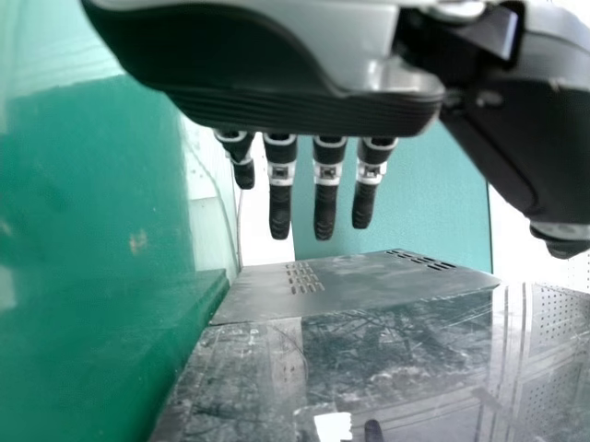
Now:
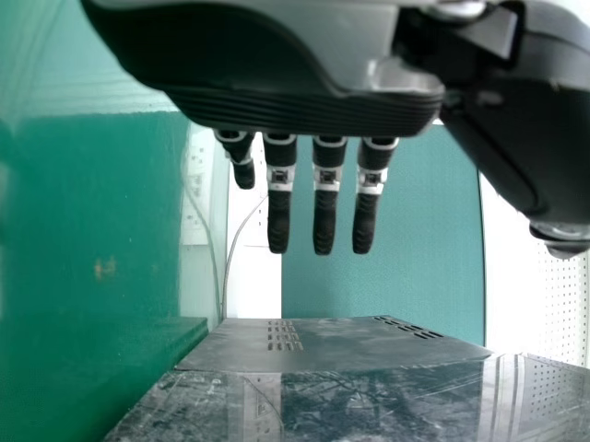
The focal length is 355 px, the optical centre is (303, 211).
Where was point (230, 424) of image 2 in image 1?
[278, 371]
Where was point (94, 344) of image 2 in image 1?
[140, 316]
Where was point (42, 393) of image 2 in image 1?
[106, 374]
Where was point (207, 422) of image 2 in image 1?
[257, 372]
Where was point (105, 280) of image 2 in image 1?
[140, 253]
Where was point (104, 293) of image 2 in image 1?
[141, 265]
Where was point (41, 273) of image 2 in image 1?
[87, 261]
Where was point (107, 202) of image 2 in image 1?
[130, 177]
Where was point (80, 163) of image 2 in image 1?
[102, 145]
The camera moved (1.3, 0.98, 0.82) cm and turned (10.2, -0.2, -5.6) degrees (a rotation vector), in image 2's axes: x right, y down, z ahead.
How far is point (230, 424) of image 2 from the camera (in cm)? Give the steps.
In image 1: (278, 371)
Lens distortion: too large to triangulate
Depth ≈ 15.3 cm
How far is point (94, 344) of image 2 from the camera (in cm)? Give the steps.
In image 1: (140, 316)
Lens distortion: too large to triangulate
Depth ≈ 15.5 cm
